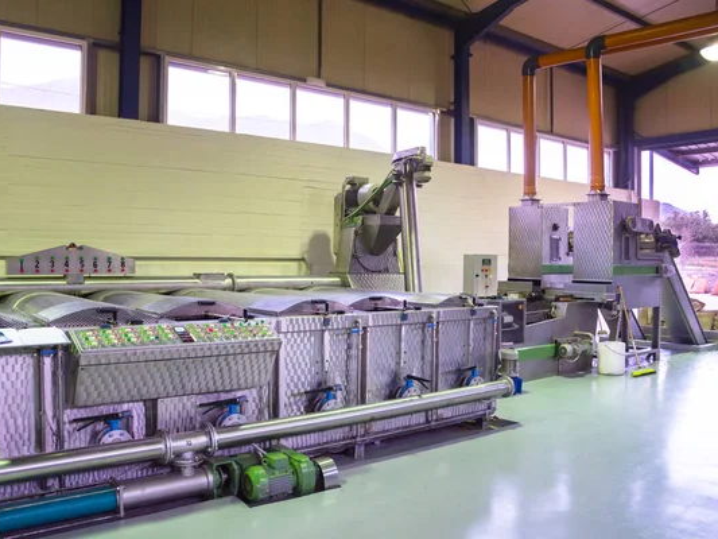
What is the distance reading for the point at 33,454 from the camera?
2.82 m

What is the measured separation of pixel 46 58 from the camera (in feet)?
21.8

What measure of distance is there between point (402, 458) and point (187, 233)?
382 cm

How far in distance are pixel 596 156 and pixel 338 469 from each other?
6578 millimetres

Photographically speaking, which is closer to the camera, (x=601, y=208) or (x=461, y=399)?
(x=461, y=399)

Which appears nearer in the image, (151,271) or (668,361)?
(151,271)

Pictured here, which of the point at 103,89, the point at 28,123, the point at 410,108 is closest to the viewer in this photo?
the point at 28,123

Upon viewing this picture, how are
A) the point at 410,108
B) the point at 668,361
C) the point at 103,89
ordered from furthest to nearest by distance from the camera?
the point at 410,108, the point at 668,361, the point at 103,89

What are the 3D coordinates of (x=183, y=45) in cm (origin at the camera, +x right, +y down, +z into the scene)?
(-216, -276, 738)

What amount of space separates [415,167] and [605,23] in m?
7.22

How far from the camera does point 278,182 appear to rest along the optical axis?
7.43 meters

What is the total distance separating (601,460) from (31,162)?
18.4 ft

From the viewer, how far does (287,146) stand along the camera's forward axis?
7519mm

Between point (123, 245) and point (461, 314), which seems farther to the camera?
point (123, 245)

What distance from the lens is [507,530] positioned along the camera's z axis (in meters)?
2.98

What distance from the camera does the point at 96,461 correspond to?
290 centimetres

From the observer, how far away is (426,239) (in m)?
9.08

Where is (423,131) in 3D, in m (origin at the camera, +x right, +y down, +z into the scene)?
(1.08, -2.30, 10.08)

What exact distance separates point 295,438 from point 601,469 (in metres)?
1.96

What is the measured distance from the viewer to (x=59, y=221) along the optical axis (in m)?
5.93

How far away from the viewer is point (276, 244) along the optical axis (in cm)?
740

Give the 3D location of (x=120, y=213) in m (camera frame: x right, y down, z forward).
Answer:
(-2.50, -0.59, 6.28)

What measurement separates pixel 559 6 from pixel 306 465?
9606 mm
